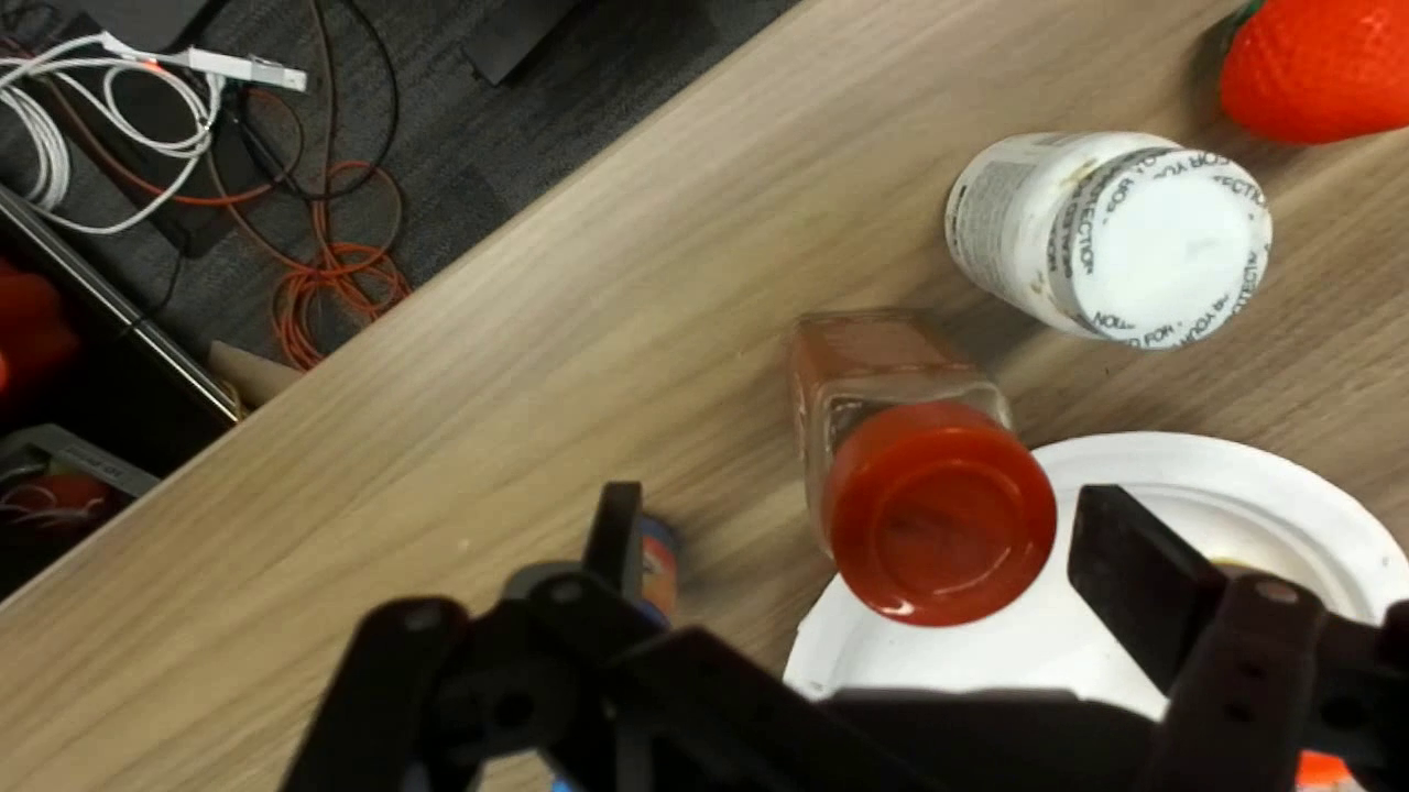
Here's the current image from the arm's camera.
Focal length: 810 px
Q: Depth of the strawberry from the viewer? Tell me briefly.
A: Looks like 193 mm.
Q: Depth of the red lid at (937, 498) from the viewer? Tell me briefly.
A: Looks like 152 mm.
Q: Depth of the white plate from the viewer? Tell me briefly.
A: Looks like 250 mm.
